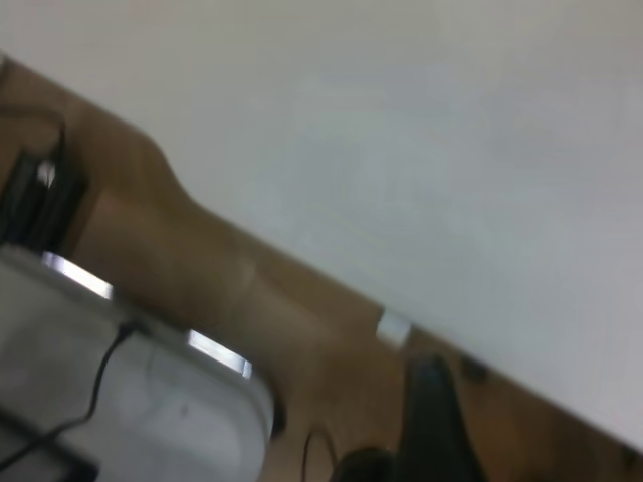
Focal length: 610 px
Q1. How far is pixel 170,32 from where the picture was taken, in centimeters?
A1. around 41.8 centimeters

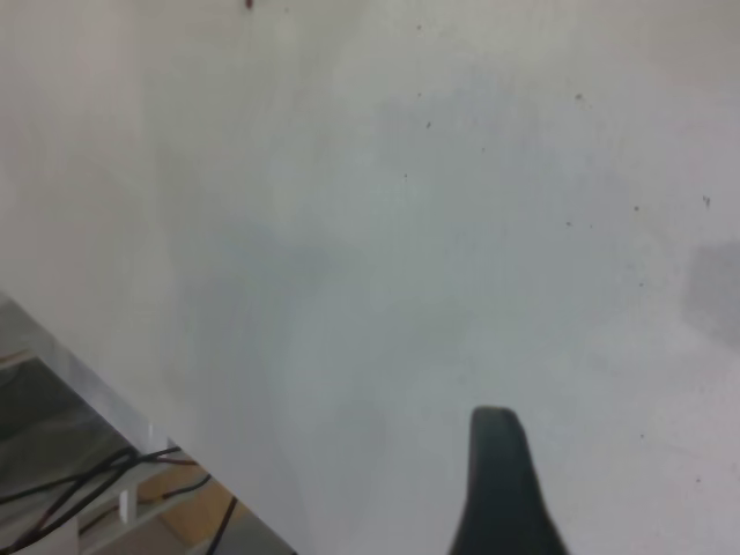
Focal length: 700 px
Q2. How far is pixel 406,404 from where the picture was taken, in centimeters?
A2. around 26.7 centimeters

